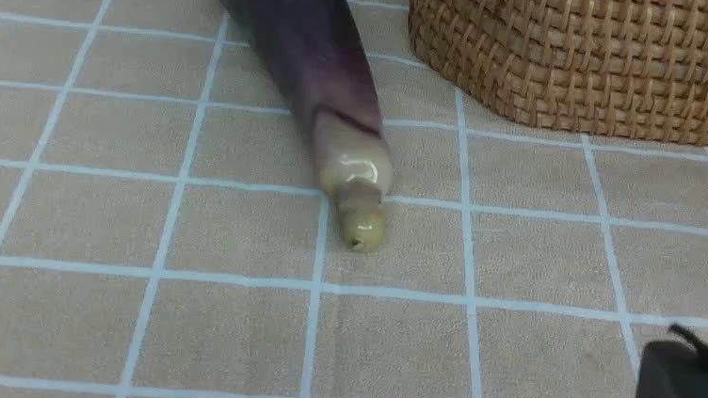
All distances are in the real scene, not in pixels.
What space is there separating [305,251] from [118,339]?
65 mm

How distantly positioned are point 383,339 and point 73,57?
0.574 feet

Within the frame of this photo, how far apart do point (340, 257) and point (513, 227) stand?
2.50 inches

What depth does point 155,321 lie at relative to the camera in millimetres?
254

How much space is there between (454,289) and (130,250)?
0.104 metres

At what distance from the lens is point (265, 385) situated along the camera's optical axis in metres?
0.242

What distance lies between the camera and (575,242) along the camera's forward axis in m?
0.294

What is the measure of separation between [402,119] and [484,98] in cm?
3.4

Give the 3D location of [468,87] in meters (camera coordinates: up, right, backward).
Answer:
(0.045, 0.046, -0.342)

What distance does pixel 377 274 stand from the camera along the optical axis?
276mm

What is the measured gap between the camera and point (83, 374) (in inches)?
9.40

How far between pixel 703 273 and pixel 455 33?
0.127 m

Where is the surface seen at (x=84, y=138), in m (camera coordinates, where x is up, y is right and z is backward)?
(0.022, -0.096, -0.306)

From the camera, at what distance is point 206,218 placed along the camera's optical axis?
0.285 meters

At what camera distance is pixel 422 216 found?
296 mm

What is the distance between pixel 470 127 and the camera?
1.091ft

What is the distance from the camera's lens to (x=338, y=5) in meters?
0.331

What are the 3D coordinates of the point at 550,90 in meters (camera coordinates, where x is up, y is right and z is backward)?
(0.040, 0.073, -0.315)
